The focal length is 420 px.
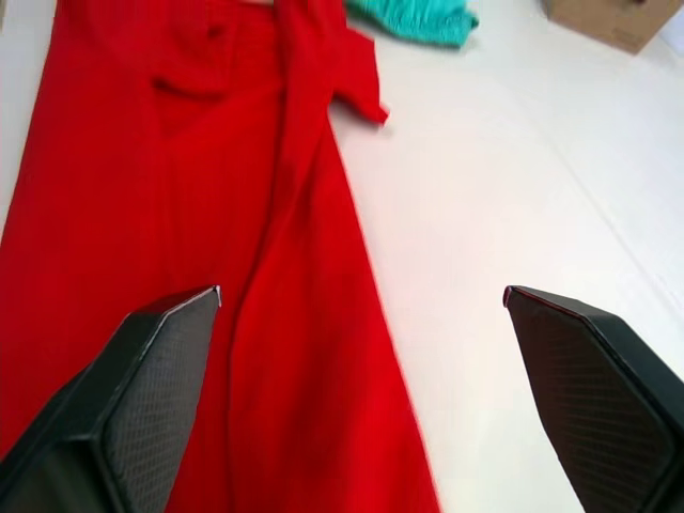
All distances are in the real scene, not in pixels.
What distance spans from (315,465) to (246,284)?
0.268ft

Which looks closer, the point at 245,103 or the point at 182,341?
the point at 182,341

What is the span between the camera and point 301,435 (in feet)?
0.530

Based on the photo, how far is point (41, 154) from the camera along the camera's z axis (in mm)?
195

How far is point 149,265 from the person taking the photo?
0.599 feet

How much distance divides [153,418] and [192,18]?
0.993ft

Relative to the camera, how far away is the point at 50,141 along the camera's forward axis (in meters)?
0.200

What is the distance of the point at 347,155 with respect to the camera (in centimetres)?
26.9

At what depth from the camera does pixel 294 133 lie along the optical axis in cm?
24.8

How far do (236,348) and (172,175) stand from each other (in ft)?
0.321

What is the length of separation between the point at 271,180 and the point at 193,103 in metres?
0.072

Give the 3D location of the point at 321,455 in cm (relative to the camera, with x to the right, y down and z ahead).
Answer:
(-0.8, 7.6, 15.8)

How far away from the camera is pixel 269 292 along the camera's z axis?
191 mm

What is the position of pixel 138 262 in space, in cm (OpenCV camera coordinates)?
(-8.9, 0.3, 18.2)

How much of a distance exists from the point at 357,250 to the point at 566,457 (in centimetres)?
14.8

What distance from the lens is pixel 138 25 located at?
26.8 cm

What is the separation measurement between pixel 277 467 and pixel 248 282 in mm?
79

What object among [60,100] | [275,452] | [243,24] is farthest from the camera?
[243,24]

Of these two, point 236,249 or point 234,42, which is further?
point 234,42

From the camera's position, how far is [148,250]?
0.611ft

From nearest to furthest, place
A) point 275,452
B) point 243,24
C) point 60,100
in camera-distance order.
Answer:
point 275,452 < point 60,100 < point 243,24

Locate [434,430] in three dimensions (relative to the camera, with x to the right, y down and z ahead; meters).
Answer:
(0.038, 0.074, 0.177)
